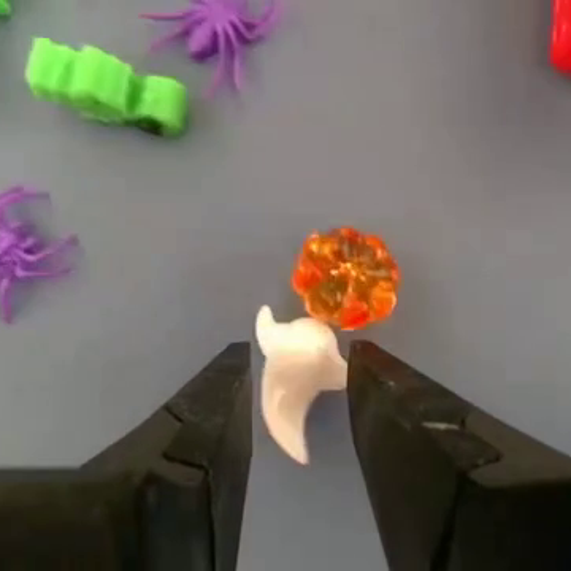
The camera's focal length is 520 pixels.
Q: For the orange pumpkin near (346,275) to reach the location of the white ghost near (298,381), what distances along the camera's left/right, up/down and forward/back are needed? (in cm)
A: left 1.0, down 2.4, forward 0.7
Q: If the robot picked up the green trinket near (107,83), would it need to carry it left or right to reach the orange pumpkin near (346,275)?
A: right
Q: As seen in the frame, should the green trinket near (107,83) be carried up or down to reach the orange pumpkin near (346,275)?
A: down
